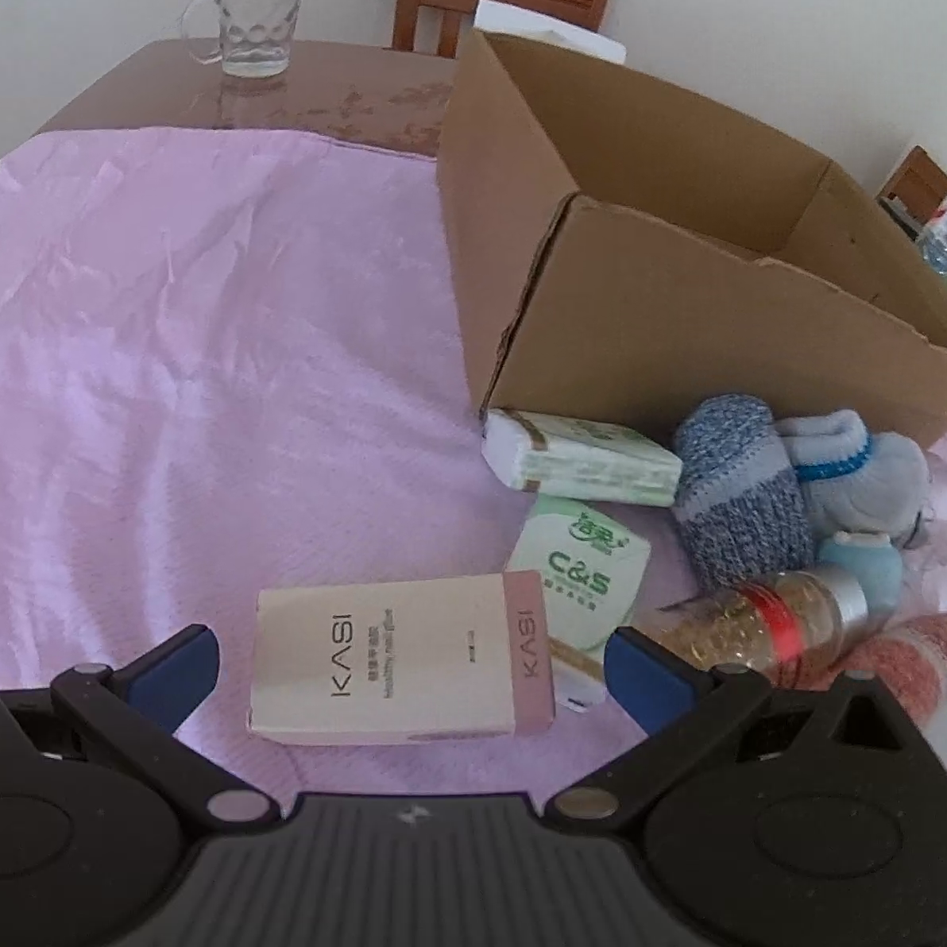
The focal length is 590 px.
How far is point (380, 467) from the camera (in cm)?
21.6
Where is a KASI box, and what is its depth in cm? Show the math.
Position in the image: (397, 660)
Edge pixels: (253, 672), (548, 651)
Span in the image = √((548 - 253)² + (672 - 651)²) = 296 px
Real span ≈ 6.8 cm
Distance from the camera = focal length · real span / span in the image = 590 · 6.8 / 296 = 13.6 cm
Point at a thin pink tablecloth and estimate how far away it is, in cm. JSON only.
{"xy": [118, 402], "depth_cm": 20.7}
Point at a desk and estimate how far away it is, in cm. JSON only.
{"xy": [102, 355], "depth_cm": 21.7}
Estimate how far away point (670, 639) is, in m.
0.156
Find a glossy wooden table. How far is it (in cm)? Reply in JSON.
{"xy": [340, 84], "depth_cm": 43.1}
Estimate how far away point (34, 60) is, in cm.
80.0
